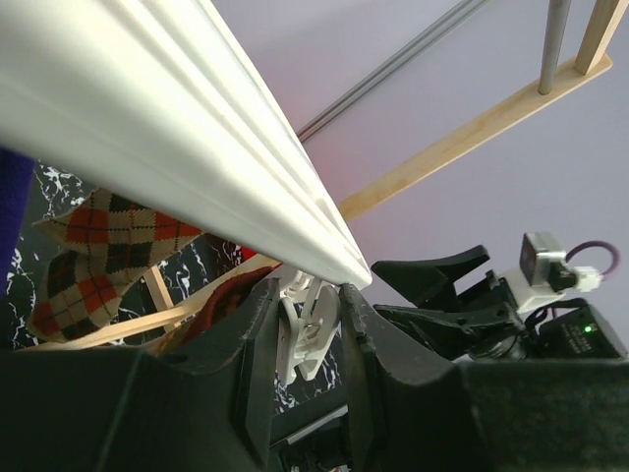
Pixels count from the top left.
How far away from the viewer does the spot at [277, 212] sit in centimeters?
It's about 9.2 cm away.
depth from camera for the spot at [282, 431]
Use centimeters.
65.5 cm.
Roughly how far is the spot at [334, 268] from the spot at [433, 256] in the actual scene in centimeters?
Looks like 82.9 cm.
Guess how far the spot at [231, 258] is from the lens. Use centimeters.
I'd estimate 76.8 cm.
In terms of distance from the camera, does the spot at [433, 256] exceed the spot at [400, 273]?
Yes
